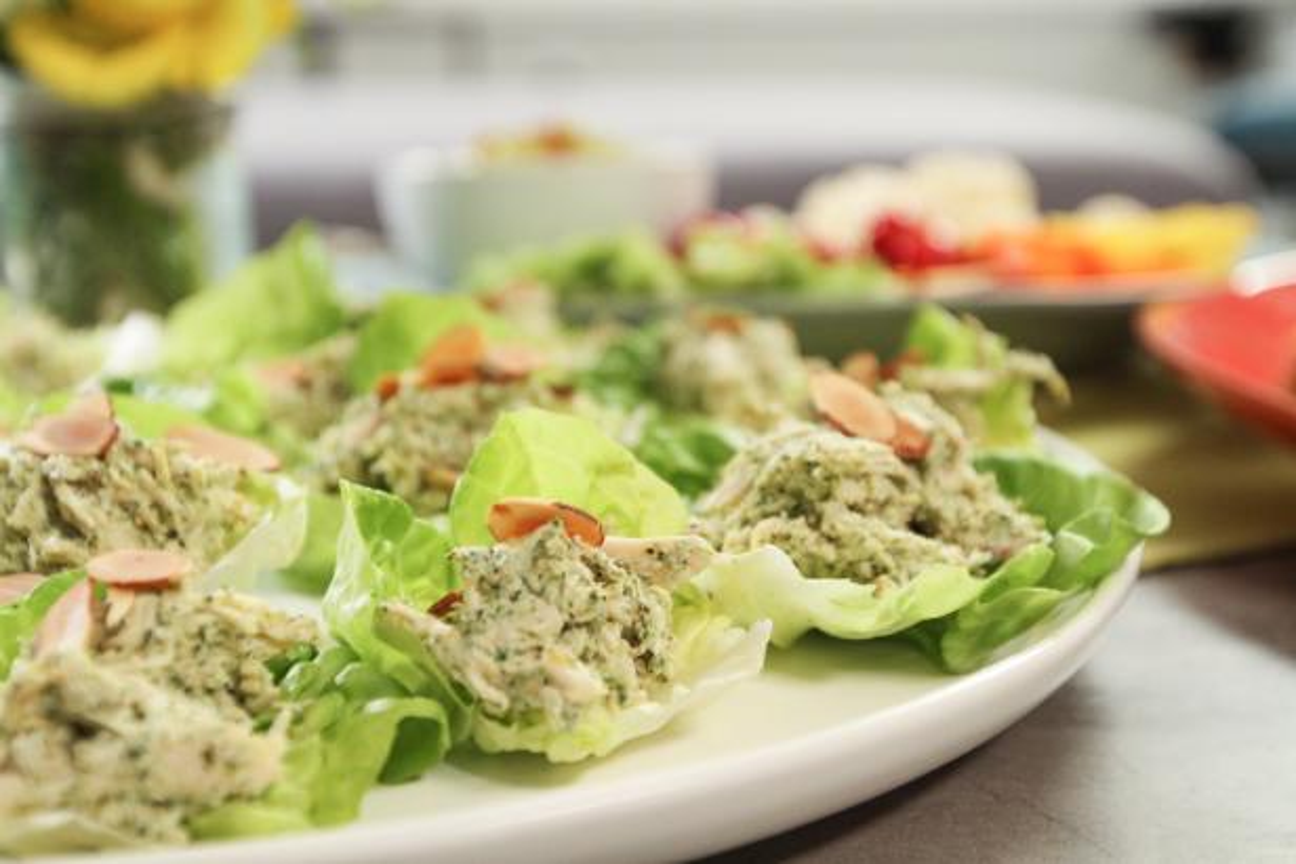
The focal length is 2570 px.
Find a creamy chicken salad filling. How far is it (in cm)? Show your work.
Location: (867, 503)
Edges: (703, 499), (1040, 524)
Size in pixels = sqrt((1040 - 703)^2 + (524 - 499)^2) = 338 px
True size: about 6.5 cm
Distance from the camera = focal length * true size / size in pixels = 2570 * 6.5 / 338 = 49.4 cm
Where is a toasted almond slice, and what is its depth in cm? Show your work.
Location: (541, 516)
Edges: (487, 516), (602, 526)
Size in pixels = sqrt((602 - 487)^2 + (526 - 516)^2) = 115 px
True size: about 2.0 cm
Distance from the camera = focal length * true size / size in pixels = 2570 * 2.0 / 115 = 44.7 cm
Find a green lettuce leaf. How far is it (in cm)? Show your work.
Location: (958, 591)
Edges: (739, 621), (1168, 520)
Size in pixels = sqrt((1168 - 739)^2 + (621 - 520)^2) = 441 px
True size: about 8.0 cm
Distance from the camera = focal length * true size / size in pixels = 2570 * 8.0 / 441 = 46.6 cm
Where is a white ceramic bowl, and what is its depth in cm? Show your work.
Location: (529, 200)
Edges: (381, 217), (714, 179)
Size in pixels = sqrt((714 - 381)^2 + (217 - 179)^2) = 335 px
True size: about 12.2 cm
Distance from the camera = focal length * true size / size in pixels = 2570 * 12.2 / 335 = 93.6 cm
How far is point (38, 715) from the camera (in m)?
0.40
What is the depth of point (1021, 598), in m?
0.47
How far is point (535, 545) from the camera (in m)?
0.44
